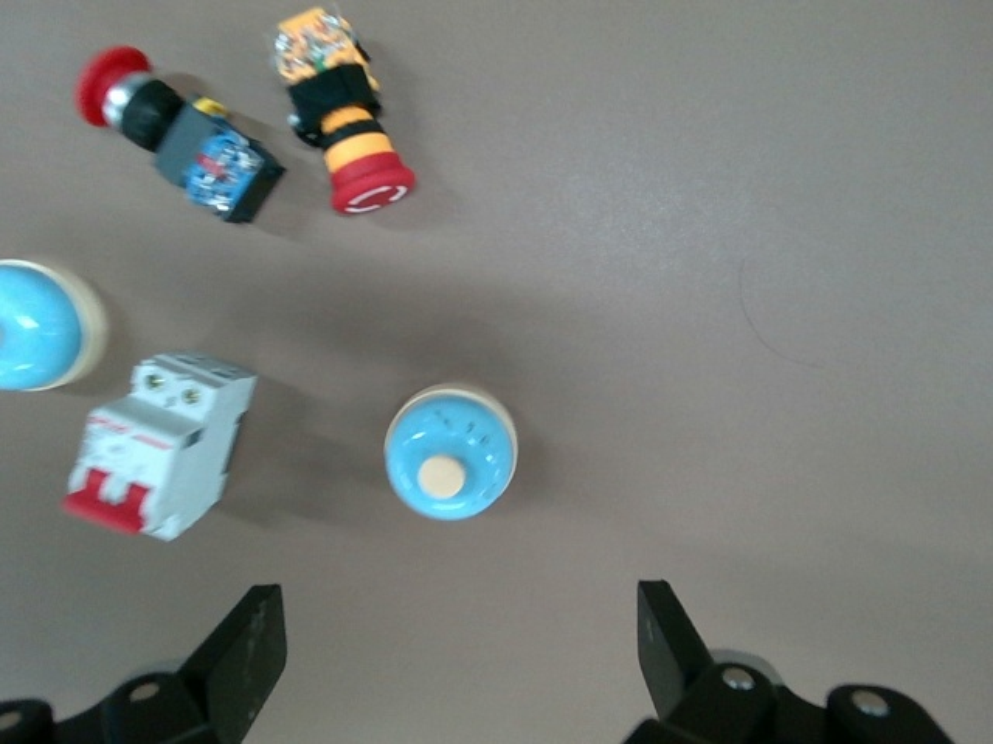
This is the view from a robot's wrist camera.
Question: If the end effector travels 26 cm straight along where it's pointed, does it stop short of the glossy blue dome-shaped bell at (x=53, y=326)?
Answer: No.

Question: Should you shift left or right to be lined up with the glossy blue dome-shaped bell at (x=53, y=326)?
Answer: left

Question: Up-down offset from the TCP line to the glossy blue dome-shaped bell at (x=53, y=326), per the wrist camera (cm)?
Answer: up: 6.9

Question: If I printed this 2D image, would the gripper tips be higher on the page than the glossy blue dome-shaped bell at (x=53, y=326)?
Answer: No.

